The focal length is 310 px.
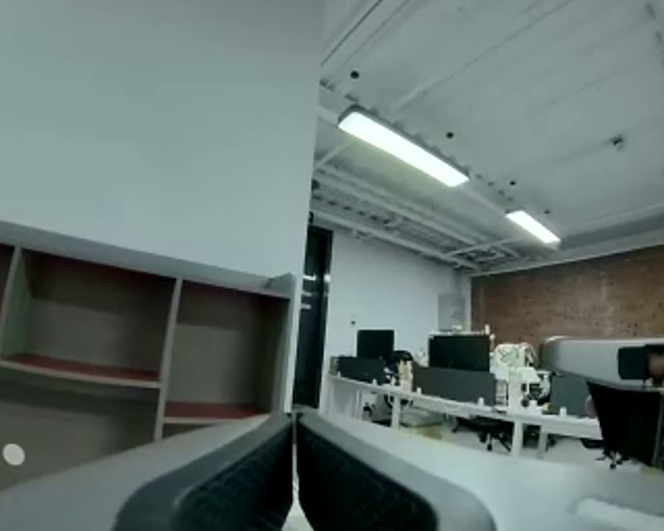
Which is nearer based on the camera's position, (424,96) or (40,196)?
(40,196)

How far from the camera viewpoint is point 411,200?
3.58m

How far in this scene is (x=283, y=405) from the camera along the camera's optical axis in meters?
0.64

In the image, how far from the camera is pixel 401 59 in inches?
70.92

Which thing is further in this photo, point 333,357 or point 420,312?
point 420,312

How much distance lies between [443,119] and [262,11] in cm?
179.5

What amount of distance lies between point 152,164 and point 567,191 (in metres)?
4.00

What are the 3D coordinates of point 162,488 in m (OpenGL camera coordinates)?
(-0.035, -0.049, -0.053)

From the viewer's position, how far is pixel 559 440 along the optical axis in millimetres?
3197

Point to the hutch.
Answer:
(44, 376)

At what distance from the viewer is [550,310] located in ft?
14.47

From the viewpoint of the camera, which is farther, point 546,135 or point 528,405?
point 546,135

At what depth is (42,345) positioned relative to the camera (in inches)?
18.29

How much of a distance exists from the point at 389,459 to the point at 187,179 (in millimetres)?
782

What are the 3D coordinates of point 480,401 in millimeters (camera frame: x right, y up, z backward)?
(1140, -1023, -2199)

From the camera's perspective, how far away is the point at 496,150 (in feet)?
8.64

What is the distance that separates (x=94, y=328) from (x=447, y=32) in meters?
2.20

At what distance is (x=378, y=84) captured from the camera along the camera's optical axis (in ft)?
6.64
